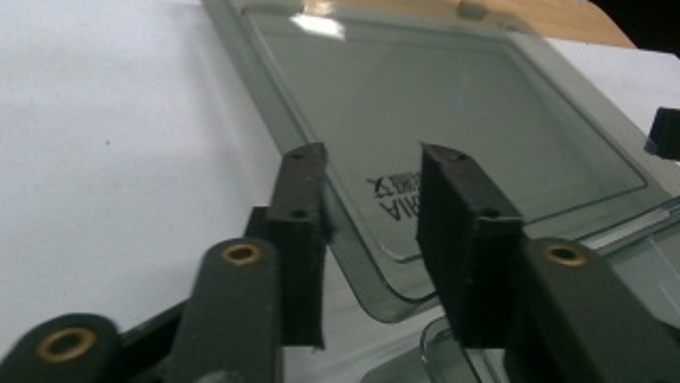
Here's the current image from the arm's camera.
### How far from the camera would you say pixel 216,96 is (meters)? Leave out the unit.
0.150

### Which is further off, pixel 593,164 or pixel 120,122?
pixel 593,164

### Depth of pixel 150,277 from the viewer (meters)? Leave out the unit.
0.109

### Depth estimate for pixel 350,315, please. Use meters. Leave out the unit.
0.130

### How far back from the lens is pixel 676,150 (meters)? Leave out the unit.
0.211

